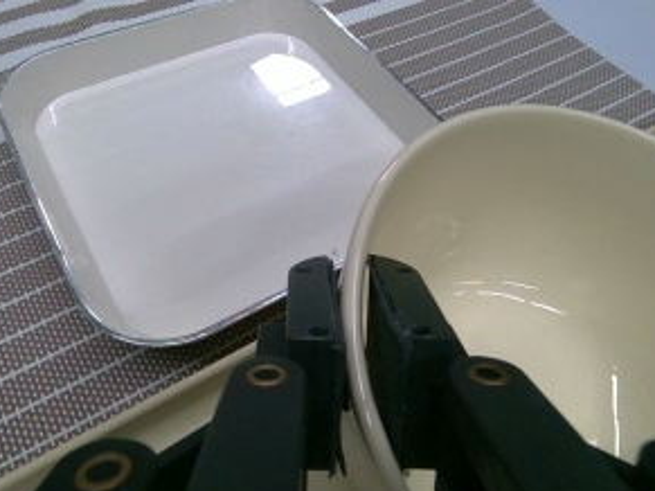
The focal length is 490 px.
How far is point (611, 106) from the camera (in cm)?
23.5
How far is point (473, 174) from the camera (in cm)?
11.5
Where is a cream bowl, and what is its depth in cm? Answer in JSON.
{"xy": [588, 248], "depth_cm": 12.7}
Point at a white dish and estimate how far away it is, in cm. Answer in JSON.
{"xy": [185, 120], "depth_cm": 20.9}
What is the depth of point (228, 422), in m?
0.059
